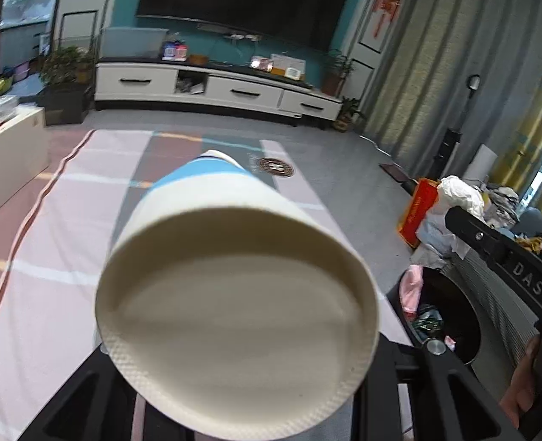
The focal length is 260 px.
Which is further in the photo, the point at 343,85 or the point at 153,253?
the point at 343,85

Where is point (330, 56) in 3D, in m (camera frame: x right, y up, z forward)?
(0.555, 1.532, 2.046)

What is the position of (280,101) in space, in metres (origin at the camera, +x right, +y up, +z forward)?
(0.075, 0.970, 1.979)

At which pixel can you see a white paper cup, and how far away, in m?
[236,325], 0.054 m

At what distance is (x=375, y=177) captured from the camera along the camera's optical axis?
6.128ft

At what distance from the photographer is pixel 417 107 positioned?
2.035 metres

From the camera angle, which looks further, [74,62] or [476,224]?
[74,62]

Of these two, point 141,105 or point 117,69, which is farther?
point 141,105

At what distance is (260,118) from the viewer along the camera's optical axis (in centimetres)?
205.5

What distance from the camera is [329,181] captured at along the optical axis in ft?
5.167

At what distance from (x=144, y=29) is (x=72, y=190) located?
167.7cm

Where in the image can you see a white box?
[2, 155]

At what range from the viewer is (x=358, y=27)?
1.911 m

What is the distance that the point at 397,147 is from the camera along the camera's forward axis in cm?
231.9

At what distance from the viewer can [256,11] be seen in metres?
1.580

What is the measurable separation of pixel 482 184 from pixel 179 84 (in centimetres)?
229.1

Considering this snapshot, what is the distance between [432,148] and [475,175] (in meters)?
0.626

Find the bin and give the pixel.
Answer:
[452,295]

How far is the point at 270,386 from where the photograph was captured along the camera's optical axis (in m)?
0.053

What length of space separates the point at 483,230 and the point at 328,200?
128.4cm
